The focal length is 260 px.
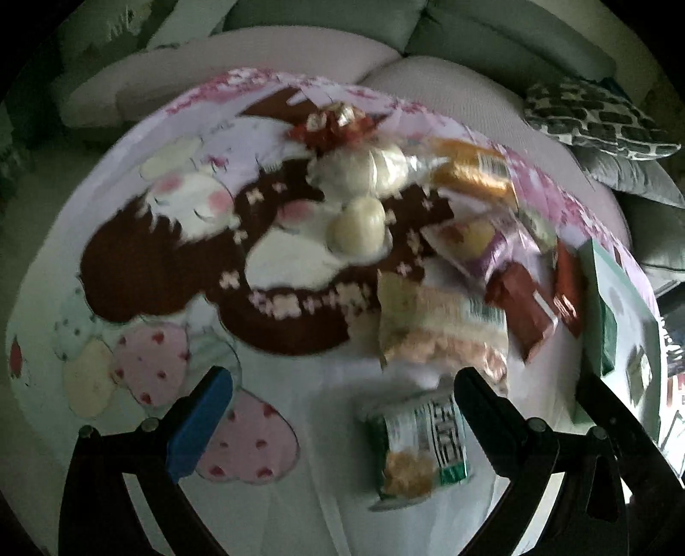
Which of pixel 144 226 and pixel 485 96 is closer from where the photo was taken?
pixel 144 226

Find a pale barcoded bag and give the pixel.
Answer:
[441, 329]

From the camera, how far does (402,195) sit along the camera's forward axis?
8.65 inches

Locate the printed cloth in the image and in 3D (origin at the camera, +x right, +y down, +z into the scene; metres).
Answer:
(274, 505), at (-0.039, 0.124, 0.114)

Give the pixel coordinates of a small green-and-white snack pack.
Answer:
(422, 449)

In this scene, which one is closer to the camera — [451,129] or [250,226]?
[250,226]

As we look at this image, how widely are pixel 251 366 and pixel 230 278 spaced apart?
0.062 metres

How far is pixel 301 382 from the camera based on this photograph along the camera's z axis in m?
0.148

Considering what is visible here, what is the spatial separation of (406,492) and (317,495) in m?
0.051

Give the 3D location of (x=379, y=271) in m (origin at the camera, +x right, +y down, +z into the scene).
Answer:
(0.026, -0.015, 0.175)

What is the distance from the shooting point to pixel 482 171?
19.8cm

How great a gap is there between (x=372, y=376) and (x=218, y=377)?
9.3 cm

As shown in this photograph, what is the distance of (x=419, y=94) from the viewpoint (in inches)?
13.65

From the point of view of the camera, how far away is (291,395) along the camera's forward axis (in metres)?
0.144

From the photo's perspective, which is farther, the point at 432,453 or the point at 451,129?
the point at 451,129

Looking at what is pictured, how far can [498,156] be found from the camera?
0.200 meters

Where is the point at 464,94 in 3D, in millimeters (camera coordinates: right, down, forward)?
(247, -400, 369)

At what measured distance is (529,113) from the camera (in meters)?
0.351

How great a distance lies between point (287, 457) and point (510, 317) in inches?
7.28

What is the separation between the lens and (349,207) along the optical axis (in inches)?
6.51
